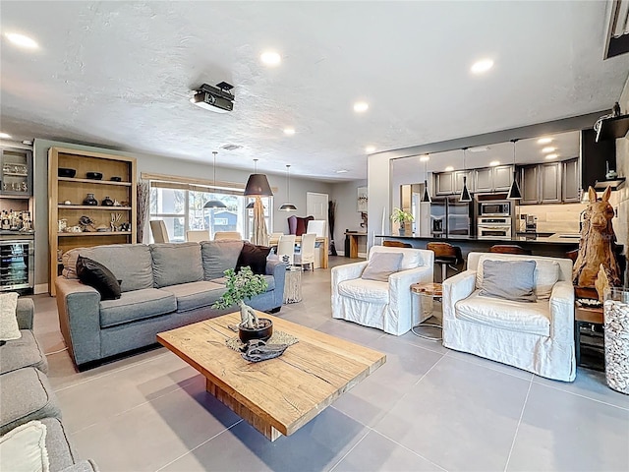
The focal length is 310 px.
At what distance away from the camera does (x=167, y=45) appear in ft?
7.38

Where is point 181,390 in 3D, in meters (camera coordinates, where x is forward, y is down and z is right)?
(2.15, 1.09, -0.94)

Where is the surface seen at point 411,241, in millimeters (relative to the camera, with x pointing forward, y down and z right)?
(4984, 88, 1576)

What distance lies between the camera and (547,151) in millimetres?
5465

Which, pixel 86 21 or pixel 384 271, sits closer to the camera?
pixel 86 21

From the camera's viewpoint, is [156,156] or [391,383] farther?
[156,156]

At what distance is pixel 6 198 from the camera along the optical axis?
4.94 metres

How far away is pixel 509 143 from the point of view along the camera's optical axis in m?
4.84

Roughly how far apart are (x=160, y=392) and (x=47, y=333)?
2000 millimetres

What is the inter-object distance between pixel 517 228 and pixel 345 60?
20.5 ft

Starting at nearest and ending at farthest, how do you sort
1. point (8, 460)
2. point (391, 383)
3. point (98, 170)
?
point (8, 460)
point (391, 383)
point (98, 170)

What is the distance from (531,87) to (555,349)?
7.76 ft

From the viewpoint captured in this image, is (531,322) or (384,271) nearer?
(531,322)

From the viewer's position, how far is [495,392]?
2127mm

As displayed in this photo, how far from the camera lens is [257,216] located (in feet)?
17.1

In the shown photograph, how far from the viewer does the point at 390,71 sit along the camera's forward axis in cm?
263

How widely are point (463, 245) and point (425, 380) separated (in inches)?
108

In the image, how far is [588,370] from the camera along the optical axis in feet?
7.95

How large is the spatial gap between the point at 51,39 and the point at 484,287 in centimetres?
407

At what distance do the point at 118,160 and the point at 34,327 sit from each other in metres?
3.22

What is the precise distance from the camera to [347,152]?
574cm

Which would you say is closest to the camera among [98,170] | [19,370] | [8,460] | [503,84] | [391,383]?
[8,460]

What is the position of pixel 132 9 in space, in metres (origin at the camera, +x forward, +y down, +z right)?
(1.86, -1.37, -1.11)
